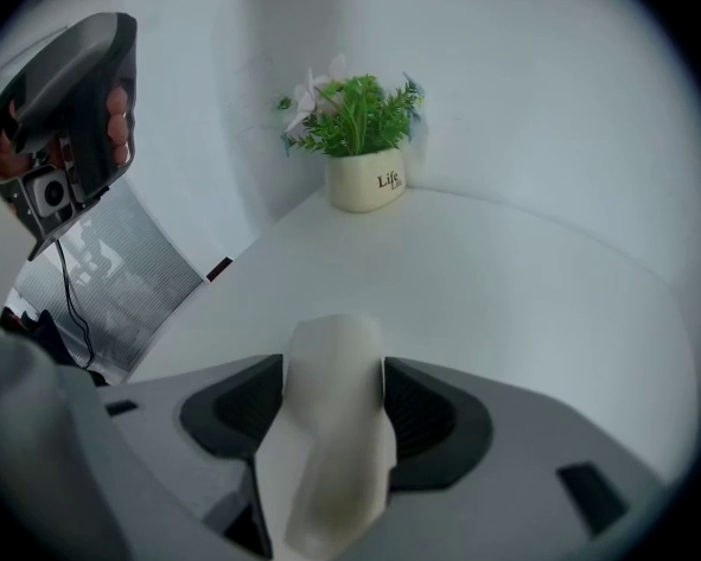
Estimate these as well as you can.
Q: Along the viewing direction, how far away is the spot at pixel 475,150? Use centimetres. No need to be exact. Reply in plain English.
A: The spot at pixel 475,150 lies at roughly 19cm from the camera.
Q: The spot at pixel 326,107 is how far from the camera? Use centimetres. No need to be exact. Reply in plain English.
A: Relative to the camera, the spot at pixel 326,107 sits at a depth of 14cm.
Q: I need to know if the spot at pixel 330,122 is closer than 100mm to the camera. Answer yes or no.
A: No.
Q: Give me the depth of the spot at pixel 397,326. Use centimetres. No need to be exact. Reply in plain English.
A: Seen from the camera, the spot at pixel 397,326 lies at a depth of 14cm.
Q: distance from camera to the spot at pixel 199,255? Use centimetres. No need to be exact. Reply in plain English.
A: The distance between the lens and the spot at pixel 199,255 is 112cm.
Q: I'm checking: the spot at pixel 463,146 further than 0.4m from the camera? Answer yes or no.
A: No.
